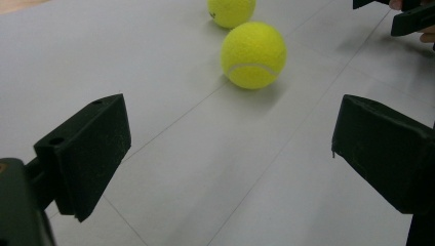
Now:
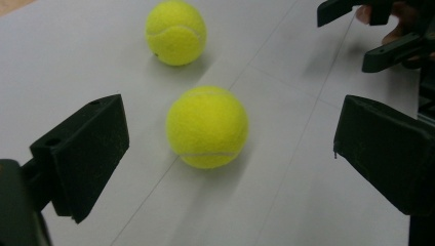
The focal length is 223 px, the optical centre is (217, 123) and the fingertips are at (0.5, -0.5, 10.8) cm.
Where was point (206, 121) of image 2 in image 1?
[255, 36]
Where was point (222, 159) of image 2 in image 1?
[262, 73]
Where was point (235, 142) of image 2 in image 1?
[276, 59]
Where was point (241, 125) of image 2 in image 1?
[282, 48]
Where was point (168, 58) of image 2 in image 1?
[223, 18]
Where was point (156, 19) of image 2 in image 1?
out of view
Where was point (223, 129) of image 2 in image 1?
[268, 45]
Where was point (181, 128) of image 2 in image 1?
[235, 43]
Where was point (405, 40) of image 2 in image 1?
[431, 3]
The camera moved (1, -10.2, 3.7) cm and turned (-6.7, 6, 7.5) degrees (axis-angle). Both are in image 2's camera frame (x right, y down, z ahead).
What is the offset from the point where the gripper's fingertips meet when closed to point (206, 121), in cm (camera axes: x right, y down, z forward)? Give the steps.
Match in image 1: (255, 36)
Lens distortion: small
Corrected for the turn = (255, 36) rotated by (6.7, -6, -7.5) degrees = (219, 3)
Disparity in y = 3 - 121 = -118 px
Pixels from centre = 3 - 123 = -120 px
Depth = (focal length * move down - pixels from centre * move ahead) / disparity = (223 * (-10.2) - (-120) * 3.7) / (-118) = (-2274.6 - (-444)) / (-118) = -1830.6 / (-118) = 15.5 cm
Right of the camera = (x - centre x) * depth / focal length = (206 - 217) * 15.5 / 223 = -0.8 cm
Down from the camera = (y - centre y) * depth / focal length = (121 - 123) * 15.5 / 223 = -0.1 cm
Offset = (right, down, depth) - fingertips = (-0.8, -0.1, 15.5) - (0.5, -0.5, 10.8) = (-1.3, 0.4, 4.7) cm
Is that point where the fingertips would close? no
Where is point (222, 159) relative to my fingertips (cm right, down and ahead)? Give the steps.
Match in image 1: (262, 73)
Lens distortion: small
Corrected for the turn = (262, 73) rotated by (6.7, -6, -7.5) degrees = (231, 42)
Disparity in y = 42 - 159 = -117 px
Pixels from centre = 42 - 123 = -81 px
Depth = (focal length * move down - pixels from centre * move ahead) / disparity = (223 * (-10.2) - (-81) * 3.7) / (-117) = (-2274.6 - (-299.7)) / (-117) = -1974.9 / (-117) = 16.9 cm
Right of the camera = (x - centre x) * depth / focal length = (222 - 217) * 16.9 / 223 = 0.4 cm
Down from the camera = (y - centre y) * depth / focal length = (159 - 123) * 16.9 / 223 = 2.7 cm
Offset = (right, down, depth) - fingertips = (0.4, 2.7, 16.9) - (0.5, -0.5, 10.8) = (-0.1, 3.2, 6.1) cm
Is that point where the fingertips would close? no
